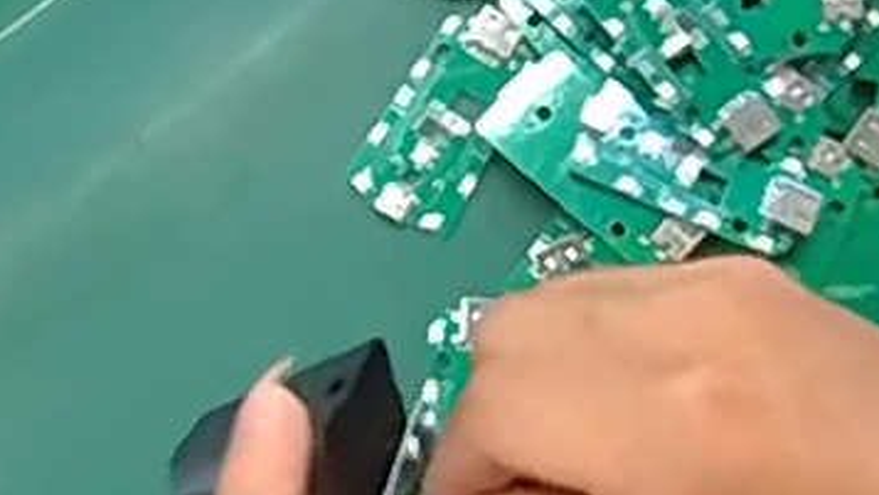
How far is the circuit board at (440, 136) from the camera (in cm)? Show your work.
Edge pixels: (508, 16), (385, 221)
True span ≈ 6.5 cm
Apparent span = √((508 − 385)² + (221 − 16)²) = 239 px
Focal length ≈ 1390 px
Depth = focal length × true span ÷ apparent span = 1390 × 6.5 ÷ 239 = 37.8 cm
